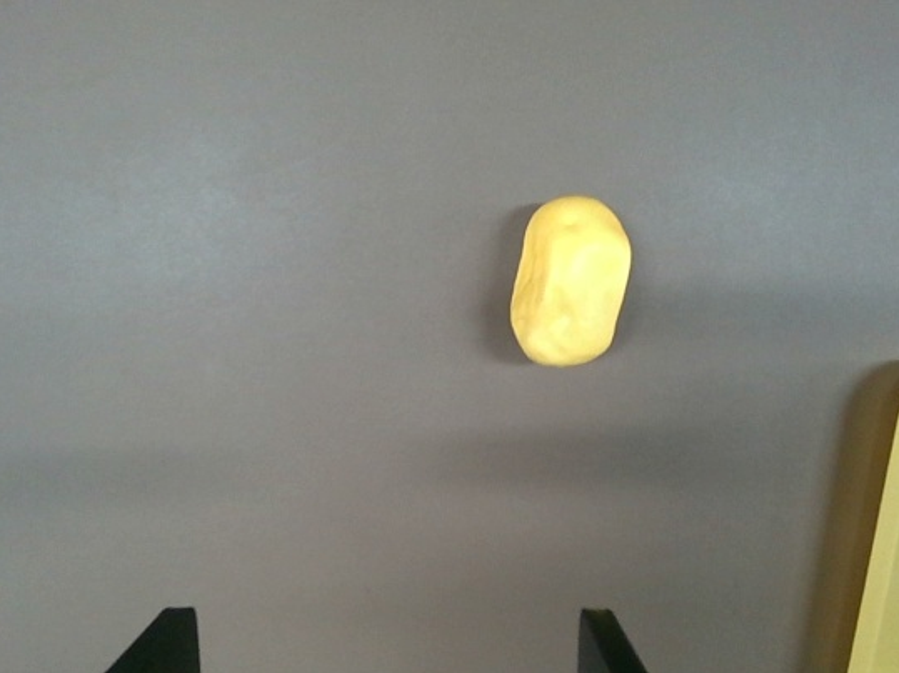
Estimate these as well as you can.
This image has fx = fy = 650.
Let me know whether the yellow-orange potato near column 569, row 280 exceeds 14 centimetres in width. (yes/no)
no
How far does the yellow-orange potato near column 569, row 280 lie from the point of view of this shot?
Depth: 33.5 centimetres.
